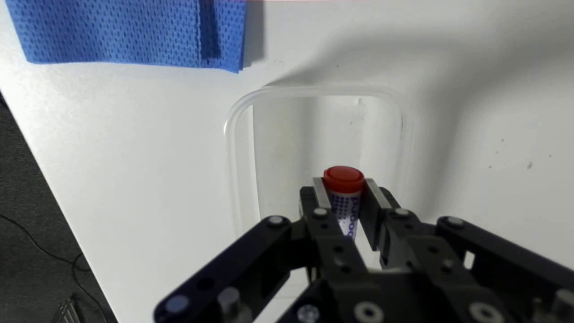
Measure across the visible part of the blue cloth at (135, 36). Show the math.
Real span ≈ 13.0 cm
Edges: (18, 36), (243, 36)
Span in pixels = 243 − 18 = 225 px
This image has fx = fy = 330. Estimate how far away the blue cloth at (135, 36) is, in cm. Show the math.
Distance from the camera = focal length × real span ÷ span in pixels = 330 × 13.0 ÷ 225 = 19.1 cm
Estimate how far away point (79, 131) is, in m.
0.245
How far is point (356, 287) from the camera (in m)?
0.084
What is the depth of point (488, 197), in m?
0.299
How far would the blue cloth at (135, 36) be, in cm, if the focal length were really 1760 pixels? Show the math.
Distance from the camera = focal length × real span ÷ span in pixels = 1760 × 13.0 ÷ 225 = 101.7 cm
